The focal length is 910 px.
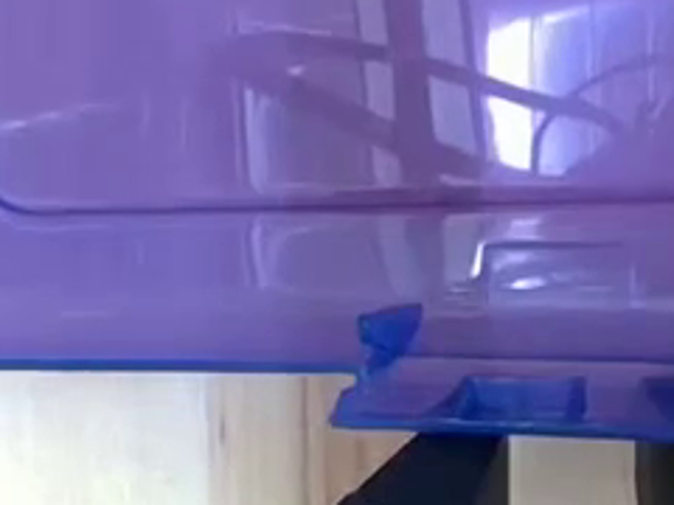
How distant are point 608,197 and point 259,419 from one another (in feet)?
0.193

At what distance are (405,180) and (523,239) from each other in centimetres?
1.8

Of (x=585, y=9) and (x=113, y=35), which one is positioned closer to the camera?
(x=585, y=9)

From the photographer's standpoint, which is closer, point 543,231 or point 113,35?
point 543,231

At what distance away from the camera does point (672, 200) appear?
0.112m

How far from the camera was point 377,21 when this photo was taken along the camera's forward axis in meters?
0.127

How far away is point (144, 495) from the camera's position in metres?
0.142

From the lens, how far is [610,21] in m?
0.115

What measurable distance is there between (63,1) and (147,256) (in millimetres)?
41

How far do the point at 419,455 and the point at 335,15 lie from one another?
0.070m

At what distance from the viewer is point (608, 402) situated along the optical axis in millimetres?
91

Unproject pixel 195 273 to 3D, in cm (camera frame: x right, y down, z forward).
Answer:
(-2.0, 0.3, 13.7)

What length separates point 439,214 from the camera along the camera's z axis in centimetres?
12.3

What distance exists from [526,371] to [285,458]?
4.4cm

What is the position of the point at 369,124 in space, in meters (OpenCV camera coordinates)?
(0.005, -0.018, 0.128)

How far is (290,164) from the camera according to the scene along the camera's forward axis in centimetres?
13.2

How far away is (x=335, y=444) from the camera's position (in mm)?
129

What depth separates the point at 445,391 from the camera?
0.098 meters

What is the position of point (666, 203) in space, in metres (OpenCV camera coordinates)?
(0.042, -0.006, 0.112)

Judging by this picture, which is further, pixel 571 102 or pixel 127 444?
pixel 127 444

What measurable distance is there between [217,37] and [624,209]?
0.209 ft
